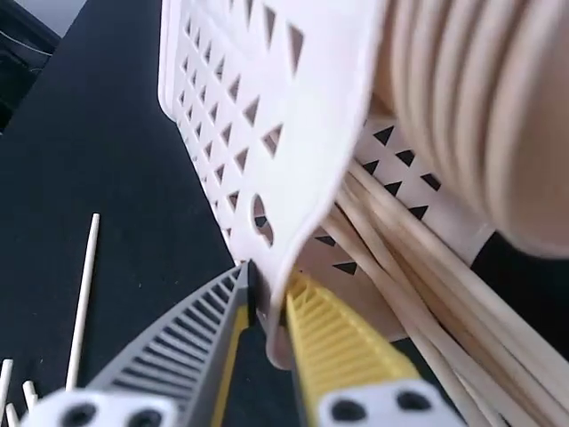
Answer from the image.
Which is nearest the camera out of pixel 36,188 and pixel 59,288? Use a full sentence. Of pixel 36,188 and pixel 59,288, the lower depth value goes to pixel 59,288.
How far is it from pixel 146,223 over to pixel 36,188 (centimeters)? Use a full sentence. distance from pixel 146,223 to pixel 36,188 is roughly 15.0 cm
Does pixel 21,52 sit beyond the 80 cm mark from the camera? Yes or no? Yes.
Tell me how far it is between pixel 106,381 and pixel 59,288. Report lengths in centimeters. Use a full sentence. From pixel 106,381 to pixel 59,288 it is 24.7 cm.
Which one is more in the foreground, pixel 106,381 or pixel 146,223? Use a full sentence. Comparing pixel 106,381 with pixel 146,223, the nearer to the camera is pixel 106,381.
